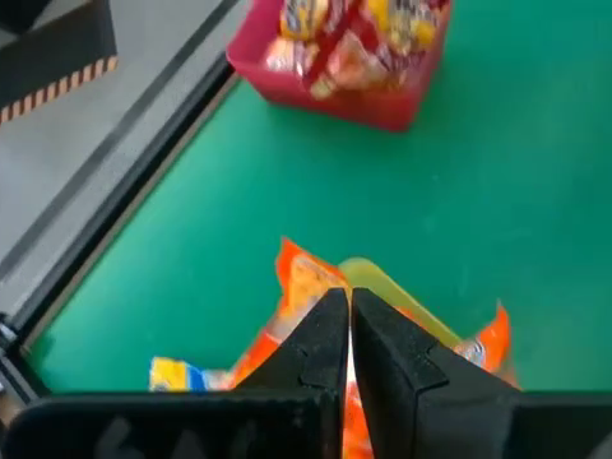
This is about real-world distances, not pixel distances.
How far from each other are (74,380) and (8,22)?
233.7cm

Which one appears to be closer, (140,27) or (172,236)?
(172,236)

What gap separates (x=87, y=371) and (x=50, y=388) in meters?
0.04

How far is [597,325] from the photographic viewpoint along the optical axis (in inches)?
11.52

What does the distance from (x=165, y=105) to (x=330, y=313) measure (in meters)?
1.73

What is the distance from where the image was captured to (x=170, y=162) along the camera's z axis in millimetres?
446

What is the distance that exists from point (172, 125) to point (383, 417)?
429 millimetres

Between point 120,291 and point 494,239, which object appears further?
point 120,291

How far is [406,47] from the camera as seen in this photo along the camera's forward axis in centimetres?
33.5

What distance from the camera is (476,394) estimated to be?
0.06 meters

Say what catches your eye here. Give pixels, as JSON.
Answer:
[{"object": "red tray", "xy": [333, 94]}]

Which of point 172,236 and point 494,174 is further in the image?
point 172,236

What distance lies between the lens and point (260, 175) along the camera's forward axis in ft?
1.35

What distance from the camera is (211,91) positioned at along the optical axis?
0.46m

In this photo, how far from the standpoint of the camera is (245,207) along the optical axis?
405 millimetres

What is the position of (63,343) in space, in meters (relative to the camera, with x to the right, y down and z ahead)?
(-0.239, 0.112, 0.404)

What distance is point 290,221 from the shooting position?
387 mm

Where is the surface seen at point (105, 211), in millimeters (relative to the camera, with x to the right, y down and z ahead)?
(-209, -19, 431)
